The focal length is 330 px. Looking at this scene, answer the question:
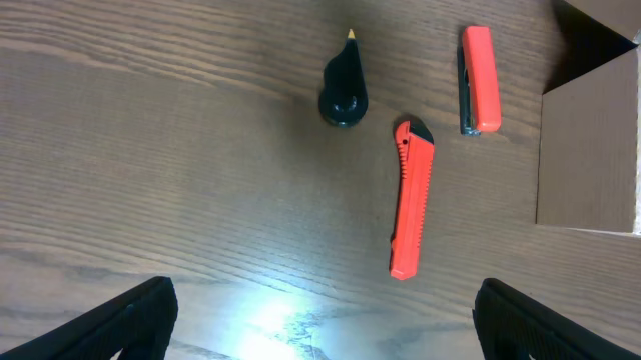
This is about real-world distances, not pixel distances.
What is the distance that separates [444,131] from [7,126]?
16.73 inches

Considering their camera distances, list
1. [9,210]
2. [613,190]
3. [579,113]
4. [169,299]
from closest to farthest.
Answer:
[169,299] → [613,190] → [579,113] → [9,210]

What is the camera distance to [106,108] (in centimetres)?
31.5

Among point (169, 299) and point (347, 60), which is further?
point (347, 60)

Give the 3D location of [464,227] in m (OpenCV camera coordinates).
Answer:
(0.138, 0.046, 0.317)

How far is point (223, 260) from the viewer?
30.7 cm

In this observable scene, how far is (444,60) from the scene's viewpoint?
331mm

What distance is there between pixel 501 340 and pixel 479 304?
0.042 ft

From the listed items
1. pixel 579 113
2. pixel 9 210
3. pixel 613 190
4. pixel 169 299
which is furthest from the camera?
pixel 9 210

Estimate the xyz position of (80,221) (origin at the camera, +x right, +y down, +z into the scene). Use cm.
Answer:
(-23.0, 3.9, 30.5)

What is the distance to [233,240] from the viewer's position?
309 mm

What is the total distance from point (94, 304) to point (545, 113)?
1.549ft

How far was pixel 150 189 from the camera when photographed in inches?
12.20

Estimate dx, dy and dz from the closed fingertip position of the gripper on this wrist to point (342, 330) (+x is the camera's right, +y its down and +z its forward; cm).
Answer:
(1.9, 10.8, 21.0)

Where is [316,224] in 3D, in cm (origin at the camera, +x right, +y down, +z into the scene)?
(-0.6, 4.2, 31.3)

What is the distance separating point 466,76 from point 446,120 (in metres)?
0.047

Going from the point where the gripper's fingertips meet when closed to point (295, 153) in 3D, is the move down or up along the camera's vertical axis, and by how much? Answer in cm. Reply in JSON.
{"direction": "up", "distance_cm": 6.0}

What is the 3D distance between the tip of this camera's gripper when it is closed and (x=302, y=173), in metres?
0.225

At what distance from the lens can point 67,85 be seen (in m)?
0.315

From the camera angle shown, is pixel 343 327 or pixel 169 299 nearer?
pixel 169 299

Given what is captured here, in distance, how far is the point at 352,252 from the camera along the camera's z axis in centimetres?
31.2

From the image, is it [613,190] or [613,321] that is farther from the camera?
[613,321]

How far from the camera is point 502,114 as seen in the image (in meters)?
0.328

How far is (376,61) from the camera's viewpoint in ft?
1.076

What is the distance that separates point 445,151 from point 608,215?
135 mm

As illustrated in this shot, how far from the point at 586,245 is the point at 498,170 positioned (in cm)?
11.5

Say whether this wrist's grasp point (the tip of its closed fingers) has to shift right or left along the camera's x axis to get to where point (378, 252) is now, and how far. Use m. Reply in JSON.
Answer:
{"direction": "right", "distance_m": 0.054}
